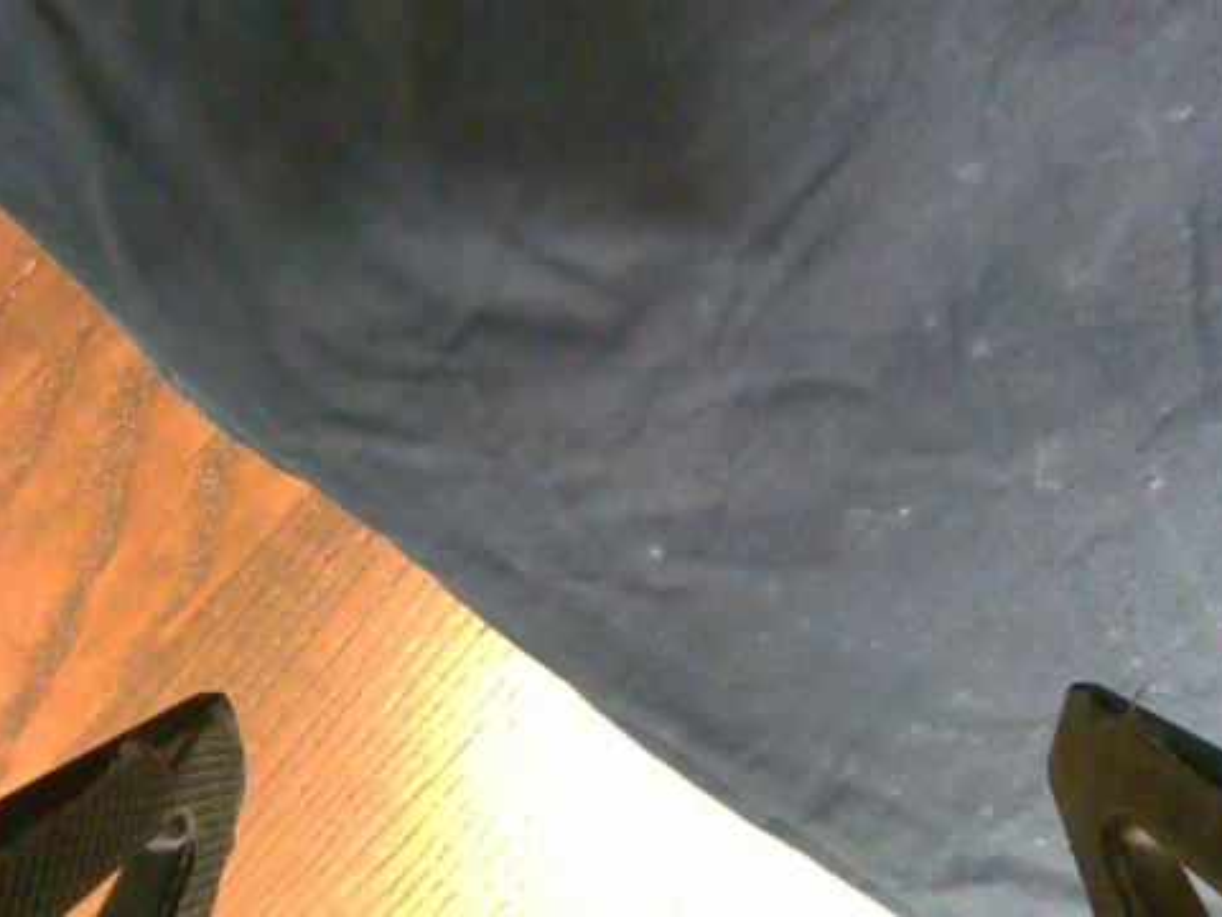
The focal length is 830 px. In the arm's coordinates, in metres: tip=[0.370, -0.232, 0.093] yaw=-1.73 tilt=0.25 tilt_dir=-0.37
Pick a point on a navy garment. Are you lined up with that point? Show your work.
Navy garment: at (859, 340)
Going straight down, the gripper lands at: (618, 530)
Gap right in the picture ≈ 0.053 m
Gap up in the picture ≈ 0.044 m
Picture right, in the arm's axes = (cos(yaw), sin(yaw)) = (cos(-1.73), sin(-1.73)) = (-0.159, -0.987)
Picture up, in the arm's axes = (-sin(yaw), cos(yaw)) = (0.987, -0.159)
Move = gap right × picture right + gap up × picture up = 0.053 × (-0.159, -0.987) + 0.044 × (0.987, -0.159) = (0.035, -0.059) m
Target = tip + move = (0.370, -0.232) + (0.035, -0.059) = (0.405, -0.291) m
Length of the move = √(0.035² + (-0.059)²) = 0.069 m
Lined up (within 0.02 m)? 0.069 ≥ 0.02, so no
